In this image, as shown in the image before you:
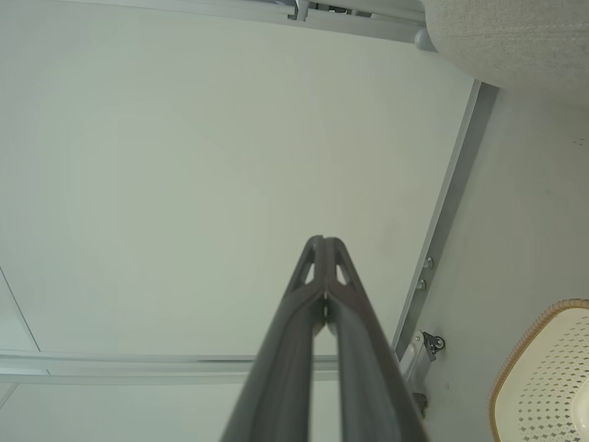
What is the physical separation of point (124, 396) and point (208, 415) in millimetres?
250

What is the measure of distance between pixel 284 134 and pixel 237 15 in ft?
0.788

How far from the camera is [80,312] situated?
911 millimetres

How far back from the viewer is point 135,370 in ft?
2.993

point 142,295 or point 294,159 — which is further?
point 142,295

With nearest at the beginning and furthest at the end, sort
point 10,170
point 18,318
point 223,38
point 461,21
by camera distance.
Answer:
point 461,21
point 223,38
point 10,170
point 18,318

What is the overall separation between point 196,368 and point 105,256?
1.321ft

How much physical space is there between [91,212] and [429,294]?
3.188ft

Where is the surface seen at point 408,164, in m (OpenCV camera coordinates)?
(0.276, -0.135, 0.706)

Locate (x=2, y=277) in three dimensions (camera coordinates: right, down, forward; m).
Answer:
(-0.777, 0.149, 0.815)

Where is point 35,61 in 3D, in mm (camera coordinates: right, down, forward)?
(-505, -311, 591)

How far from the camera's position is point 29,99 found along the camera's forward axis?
2.050ft

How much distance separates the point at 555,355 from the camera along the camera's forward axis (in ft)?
1.237

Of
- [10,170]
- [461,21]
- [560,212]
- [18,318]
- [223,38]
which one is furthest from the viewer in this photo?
[18,318]

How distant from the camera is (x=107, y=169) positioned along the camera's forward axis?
709mm

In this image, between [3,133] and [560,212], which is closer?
[560,212]

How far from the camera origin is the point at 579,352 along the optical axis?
1.199 ft

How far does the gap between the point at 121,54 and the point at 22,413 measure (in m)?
1.006

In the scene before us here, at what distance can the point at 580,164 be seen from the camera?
0.447 metres

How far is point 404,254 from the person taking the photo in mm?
840

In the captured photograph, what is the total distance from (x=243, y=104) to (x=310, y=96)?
0.475 feet

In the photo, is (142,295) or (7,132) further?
(142,295)

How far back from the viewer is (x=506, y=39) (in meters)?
0.228
